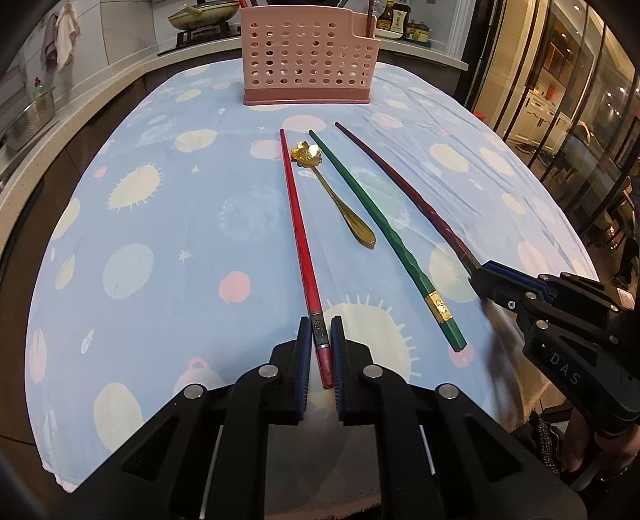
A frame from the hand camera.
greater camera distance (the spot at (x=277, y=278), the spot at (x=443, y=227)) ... The spot at (x=443, y=227).
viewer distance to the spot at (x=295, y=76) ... 256 mm.
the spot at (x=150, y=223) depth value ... 157 mm.
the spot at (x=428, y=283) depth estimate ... 143 mm.
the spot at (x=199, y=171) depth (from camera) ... 191 mm.
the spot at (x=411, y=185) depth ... 201 mm.
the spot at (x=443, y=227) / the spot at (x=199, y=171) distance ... 211 mm.
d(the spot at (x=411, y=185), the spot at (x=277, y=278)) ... 144 mm.
